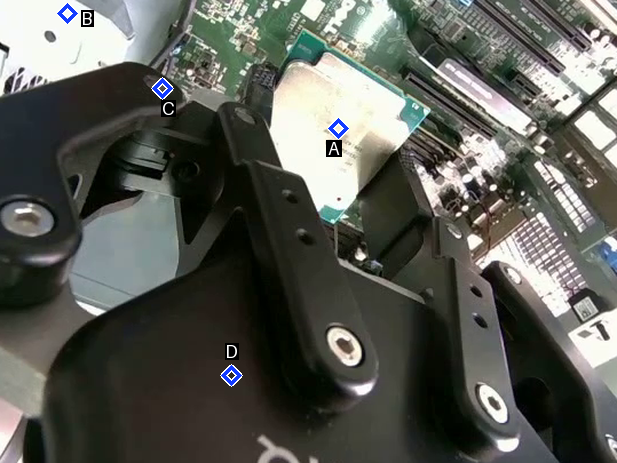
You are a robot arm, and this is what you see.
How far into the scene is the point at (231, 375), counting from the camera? about 0.065 m
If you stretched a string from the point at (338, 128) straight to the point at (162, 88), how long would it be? about 0.067 m
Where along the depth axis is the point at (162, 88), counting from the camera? about 0.107 m
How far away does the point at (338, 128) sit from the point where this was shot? about 0.157 m
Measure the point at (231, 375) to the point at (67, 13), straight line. about 0.230 m
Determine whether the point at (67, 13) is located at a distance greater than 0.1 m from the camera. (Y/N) Y
